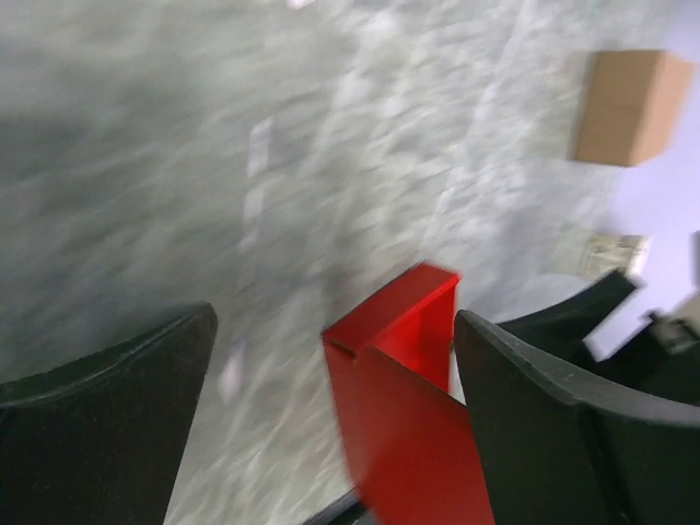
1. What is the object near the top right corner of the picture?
A brown cardboard-coloured box
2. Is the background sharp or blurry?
Blurry
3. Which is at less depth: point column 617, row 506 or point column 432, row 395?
Point column 617, row 506.
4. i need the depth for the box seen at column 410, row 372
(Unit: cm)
17.6 cm.
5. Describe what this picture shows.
Two dark gripper fingers are at the bottom of the view with a red open-topped object between them, above a blurry grey surface with a brown box in the background.
